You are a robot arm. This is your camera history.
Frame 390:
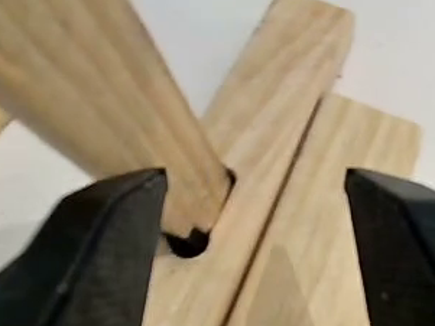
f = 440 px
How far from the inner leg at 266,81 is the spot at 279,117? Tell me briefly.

~0.018 m

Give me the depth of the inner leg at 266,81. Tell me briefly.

0.163 m or so.

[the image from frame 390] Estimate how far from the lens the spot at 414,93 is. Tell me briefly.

That's 0.171 m.

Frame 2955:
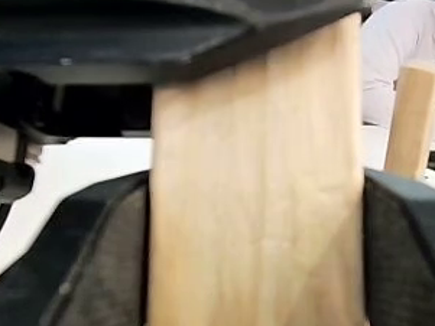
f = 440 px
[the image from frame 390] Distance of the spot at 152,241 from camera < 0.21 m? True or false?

True.

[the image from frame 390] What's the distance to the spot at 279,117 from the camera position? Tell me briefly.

I'd estimate 0.153 m.

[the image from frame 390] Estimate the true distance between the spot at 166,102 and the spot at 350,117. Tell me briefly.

My estimate is 0.076 m.

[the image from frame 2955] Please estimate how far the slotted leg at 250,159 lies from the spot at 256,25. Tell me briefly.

Around 0.027 m.

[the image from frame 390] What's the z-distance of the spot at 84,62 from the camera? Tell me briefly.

Roughly 0.082 m from the viewpoint.

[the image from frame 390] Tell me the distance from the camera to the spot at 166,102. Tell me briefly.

The camera is 0.106 m from the spot at 166,102.

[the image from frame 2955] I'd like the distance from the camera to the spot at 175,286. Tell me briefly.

I'd estimate 0.083 m.

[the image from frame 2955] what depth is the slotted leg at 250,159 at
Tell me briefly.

Close to 0.086 m.

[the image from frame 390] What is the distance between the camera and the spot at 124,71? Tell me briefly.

0.092 m from the camera.

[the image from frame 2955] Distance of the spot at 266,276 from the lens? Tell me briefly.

0.082 m or so.

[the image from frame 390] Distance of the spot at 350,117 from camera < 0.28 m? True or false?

True.

